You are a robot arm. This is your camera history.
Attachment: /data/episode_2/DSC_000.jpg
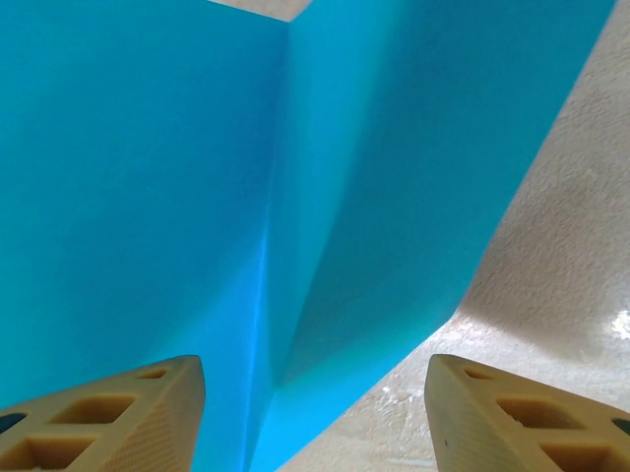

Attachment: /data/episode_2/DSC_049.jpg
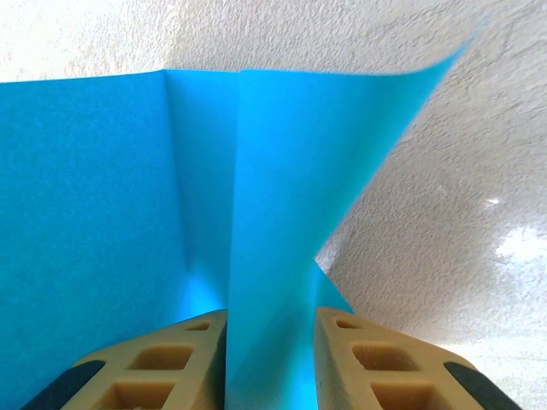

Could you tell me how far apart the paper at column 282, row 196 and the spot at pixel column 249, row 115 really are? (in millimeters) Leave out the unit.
20

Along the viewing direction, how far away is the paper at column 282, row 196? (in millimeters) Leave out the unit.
78

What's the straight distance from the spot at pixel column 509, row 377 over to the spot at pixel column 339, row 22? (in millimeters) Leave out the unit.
95

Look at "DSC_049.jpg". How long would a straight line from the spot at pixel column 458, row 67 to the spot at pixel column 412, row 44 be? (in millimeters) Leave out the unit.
10

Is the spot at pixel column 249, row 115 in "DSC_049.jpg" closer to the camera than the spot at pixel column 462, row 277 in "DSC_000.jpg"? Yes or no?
Yes.

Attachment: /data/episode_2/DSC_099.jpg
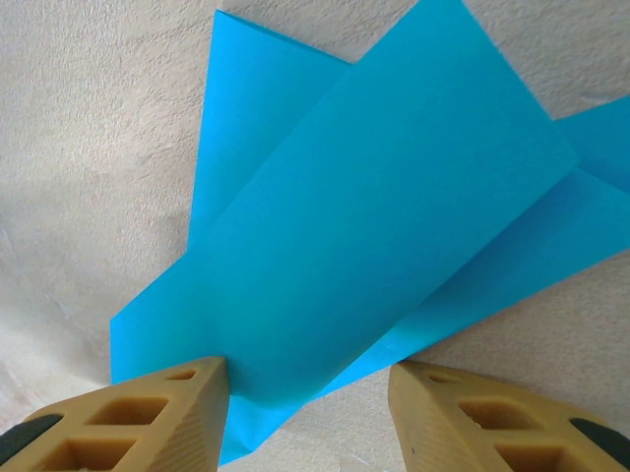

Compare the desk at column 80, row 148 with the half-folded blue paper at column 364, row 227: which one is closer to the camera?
half-folded blue paper

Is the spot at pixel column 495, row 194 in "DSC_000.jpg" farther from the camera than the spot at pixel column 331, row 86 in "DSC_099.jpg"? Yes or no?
Yes.

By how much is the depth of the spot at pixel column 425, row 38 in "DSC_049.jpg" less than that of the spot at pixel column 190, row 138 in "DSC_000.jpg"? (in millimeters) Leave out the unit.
35

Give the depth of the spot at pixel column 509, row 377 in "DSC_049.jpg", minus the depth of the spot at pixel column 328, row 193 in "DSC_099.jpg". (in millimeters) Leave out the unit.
24

